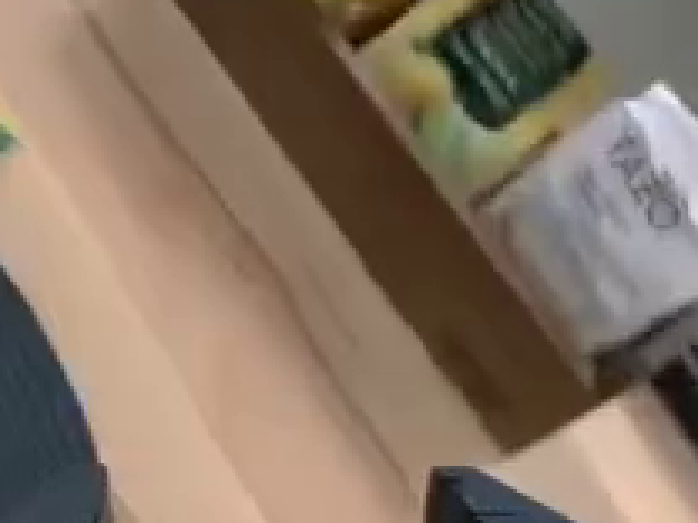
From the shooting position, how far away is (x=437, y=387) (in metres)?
0.394

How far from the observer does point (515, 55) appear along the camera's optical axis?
400 mm

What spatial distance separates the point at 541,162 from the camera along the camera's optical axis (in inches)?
15.41

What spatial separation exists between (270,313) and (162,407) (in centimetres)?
5.7

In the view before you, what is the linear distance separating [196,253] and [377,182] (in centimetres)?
6.9

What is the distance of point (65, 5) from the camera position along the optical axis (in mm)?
396

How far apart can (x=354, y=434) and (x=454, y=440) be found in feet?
0.132

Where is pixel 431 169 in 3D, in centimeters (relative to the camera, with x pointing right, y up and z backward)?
(2.6, 3.0, -37.6)

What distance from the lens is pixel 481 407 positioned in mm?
390

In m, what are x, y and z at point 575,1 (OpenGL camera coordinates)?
(0.411, 0.482, -2.165)

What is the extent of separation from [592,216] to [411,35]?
0.090 meters

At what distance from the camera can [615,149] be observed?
0.378 metres

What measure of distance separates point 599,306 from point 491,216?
49mm

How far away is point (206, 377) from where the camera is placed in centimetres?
34.8

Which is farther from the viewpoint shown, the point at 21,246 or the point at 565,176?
the point at 565,176

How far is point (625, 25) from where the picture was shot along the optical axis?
2.204 m

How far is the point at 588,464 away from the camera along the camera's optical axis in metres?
0.410

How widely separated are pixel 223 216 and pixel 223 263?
0.064ft

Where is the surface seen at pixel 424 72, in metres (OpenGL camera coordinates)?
(0.025, 0.066, -0.400)
